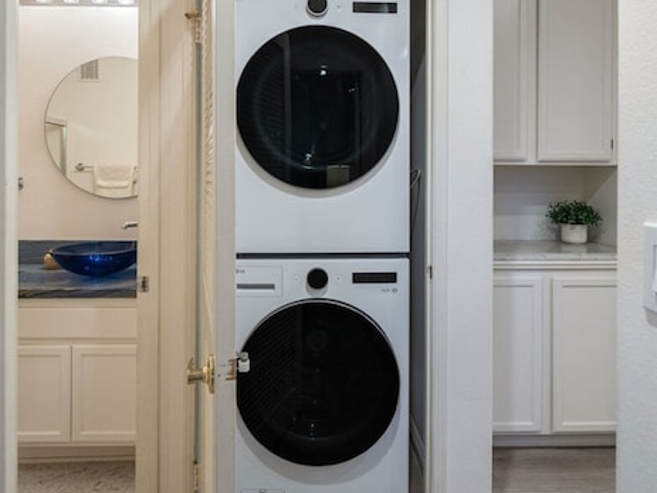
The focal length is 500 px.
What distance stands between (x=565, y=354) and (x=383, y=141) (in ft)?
4.52

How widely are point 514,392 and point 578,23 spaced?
1.84 m

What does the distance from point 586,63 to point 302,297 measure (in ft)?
6.26

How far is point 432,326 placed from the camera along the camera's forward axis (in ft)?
5.86

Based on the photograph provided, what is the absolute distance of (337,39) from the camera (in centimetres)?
179

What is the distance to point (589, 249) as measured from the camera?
258cm

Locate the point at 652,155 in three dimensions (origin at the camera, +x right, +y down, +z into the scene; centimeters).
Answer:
(39, -11, 63)

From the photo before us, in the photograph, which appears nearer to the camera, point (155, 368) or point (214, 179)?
point (214, 179)

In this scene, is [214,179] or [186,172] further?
[186,172]

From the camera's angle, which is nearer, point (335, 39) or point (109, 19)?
point (335, 39)

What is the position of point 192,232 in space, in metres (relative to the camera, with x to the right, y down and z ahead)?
(-0.48, -0.05, 1.73)

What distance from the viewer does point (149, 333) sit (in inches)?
68.2

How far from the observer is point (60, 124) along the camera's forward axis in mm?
2425

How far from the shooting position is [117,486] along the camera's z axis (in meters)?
2.10

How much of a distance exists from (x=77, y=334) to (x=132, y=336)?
23 centimetres

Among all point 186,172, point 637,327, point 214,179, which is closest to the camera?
point 637,327

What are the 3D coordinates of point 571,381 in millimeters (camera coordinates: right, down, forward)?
(1130, 629, 2397)

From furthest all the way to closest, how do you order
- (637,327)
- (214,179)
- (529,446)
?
(529,446) > (214,179) > (637,327)

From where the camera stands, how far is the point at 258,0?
176 cm

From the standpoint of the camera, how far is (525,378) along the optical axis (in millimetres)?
2377

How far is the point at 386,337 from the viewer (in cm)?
187

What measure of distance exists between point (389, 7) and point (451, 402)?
1.43m

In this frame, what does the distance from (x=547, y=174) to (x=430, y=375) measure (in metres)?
1.68
